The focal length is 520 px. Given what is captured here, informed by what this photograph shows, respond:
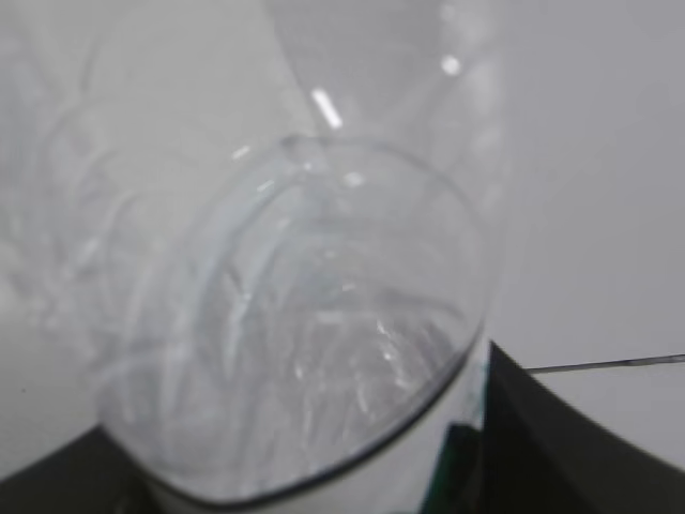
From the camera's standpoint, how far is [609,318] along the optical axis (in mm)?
320

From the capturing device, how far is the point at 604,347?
0.321 metres

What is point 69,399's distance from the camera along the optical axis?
8.34 inches

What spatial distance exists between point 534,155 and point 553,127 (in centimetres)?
1.9

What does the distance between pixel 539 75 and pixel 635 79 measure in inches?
2.08

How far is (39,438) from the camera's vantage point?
0.197m

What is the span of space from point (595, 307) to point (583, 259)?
30 millimetres

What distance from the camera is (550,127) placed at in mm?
316

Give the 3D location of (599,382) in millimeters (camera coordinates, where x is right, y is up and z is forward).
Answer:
(156, -89, 323)

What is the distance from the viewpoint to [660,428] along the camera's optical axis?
313mm

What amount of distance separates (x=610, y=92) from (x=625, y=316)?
0.133m

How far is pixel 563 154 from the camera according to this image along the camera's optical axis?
31.6 cm

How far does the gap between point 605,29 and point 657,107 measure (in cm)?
5.4

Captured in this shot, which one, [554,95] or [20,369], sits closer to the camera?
[20,369]

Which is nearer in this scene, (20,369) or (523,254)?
(20,369)

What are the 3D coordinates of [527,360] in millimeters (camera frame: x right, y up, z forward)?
(115, -78, 333)

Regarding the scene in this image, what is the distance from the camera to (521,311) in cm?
33.1

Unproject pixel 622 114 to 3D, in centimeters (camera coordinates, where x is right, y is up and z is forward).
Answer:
(16.2, 7.2, 30.9)

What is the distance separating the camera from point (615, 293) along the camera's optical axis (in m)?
0.320

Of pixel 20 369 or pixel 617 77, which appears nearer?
pixel 20 369

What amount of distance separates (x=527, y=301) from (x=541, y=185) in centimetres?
7.2
